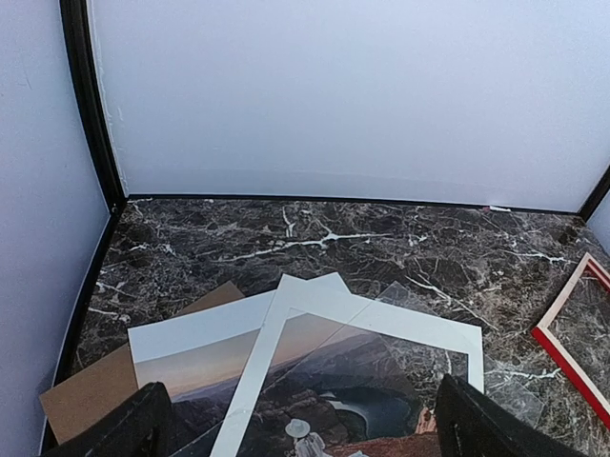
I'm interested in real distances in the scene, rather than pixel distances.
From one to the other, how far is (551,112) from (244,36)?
1.954 feet

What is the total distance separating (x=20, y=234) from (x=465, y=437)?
1.426 feet

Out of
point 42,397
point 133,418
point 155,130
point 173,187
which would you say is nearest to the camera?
point 133,418

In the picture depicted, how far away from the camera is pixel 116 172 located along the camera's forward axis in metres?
0.522

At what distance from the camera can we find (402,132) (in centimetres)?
52.0

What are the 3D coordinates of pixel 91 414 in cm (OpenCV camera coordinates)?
(-22.9, 20.5, 27.3)

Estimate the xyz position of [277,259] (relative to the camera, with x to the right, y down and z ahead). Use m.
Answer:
(-0.027, 0.043, 0.473)

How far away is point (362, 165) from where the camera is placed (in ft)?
1.838

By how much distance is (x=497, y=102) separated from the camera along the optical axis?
18.92 inches

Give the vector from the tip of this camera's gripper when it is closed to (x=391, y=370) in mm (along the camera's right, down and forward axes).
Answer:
(111, 116, 267)

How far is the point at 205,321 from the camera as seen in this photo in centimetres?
38.5

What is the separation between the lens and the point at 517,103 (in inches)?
18.92

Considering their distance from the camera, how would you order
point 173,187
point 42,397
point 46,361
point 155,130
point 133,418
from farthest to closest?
1. point 173,187
2. point 155,130
3. point 46,361
4. point 42,397
5. point 133,418

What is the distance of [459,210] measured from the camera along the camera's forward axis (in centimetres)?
60.5

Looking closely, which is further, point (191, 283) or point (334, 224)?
point (334, 224)

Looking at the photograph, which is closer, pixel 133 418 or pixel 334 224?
pixel 133 418

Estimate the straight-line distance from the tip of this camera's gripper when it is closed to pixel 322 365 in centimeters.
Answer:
28.7

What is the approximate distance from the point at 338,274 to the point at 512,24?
1.641 feet

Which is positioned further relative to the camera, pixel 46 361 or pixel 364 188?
pixel 364 188

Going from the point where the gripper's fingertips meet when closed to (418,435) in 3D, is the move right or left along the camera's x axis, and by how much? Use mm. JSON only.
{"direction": "right", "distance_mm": 134}

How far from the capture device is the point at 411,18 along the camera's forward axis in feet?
1.259

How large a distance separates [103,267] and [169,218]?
0.447 feet

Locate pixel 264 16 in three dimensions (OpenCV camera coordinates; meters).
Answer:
(-0.044, -0.288, 0.377)

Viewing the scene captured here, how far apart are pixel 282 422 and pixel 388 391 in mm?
127

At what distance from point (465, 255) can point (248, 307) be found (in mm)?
375

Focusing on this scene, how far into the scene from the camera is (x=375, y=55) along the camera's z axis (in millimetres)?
425

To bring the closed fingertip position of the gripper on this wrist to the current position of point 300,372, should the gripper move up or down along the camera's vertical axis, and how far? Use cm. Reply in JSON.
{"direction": "down", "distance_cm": 10.9}
